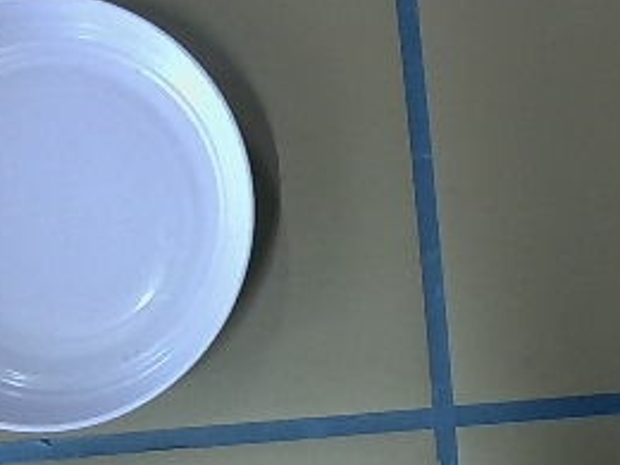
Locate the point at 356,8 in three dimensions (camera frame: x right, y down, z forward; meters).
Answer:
(0.022, -0.104, 0.513)

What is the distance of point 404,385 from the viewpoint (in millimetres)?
506

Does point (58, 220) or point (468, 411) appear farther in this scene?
point (58, 220)

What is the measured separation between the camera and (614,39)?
0.49 m

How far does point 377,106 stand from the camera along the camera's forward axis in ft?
1.67

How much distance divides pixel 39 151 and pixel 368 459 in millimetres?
210

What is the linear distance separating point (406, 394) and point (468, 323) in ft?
0.14

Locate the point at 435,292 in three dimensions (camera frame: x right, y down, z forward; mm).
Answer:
(58, 27, 504)

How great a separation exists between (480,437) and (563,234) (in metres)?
0.10

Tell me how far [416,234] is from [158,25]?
0.511 ft

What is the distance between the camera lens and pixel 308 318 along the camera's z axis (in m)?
0.51

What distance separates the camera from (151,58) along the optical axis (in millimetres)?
515

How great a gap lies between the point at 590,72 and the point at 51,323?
0.905 ft

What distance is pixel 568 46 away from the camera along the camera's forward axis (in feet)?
1.63

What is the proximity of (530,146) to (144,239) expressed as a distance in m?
0.18

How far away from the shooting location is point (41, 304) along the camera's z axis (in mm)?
533

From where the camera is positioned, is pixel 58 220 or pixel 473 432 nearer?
pixel 473 432

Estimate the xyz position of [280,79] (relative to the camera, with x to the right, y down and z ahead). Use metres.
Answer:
(-0.013, -0.071, 0.518)

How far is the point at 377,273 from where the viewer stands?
509 millimetres

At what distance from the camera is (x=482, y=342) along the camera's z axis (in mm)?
500
